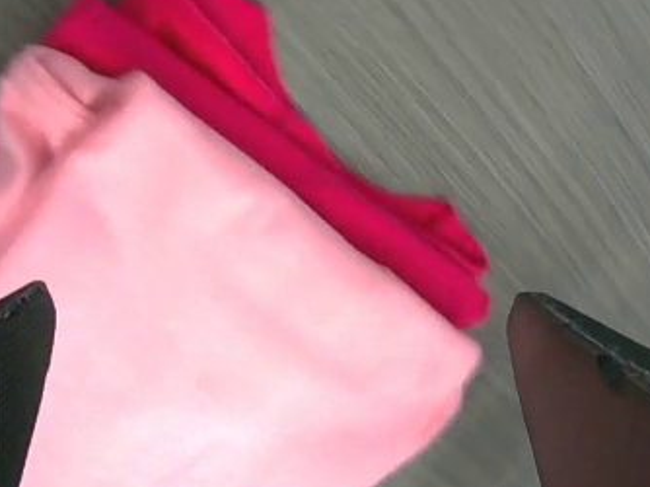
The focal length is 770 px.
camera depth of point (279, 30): 316 mm.
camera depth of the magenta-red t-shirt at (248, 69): 301 mm.
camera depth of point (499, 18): 349 mm.
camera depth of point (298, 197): 304 mm.
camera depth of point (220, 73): 296 mm.
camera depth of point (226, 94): 298 mm.
